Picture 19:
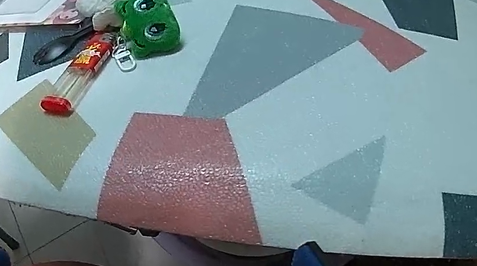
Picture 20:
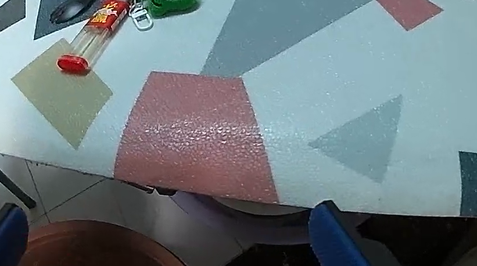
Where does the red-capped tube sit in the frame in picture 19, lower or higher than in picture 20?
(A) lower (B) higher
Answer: (A) lower
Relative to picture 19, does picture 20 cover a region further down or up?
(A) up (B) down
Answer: (B) down
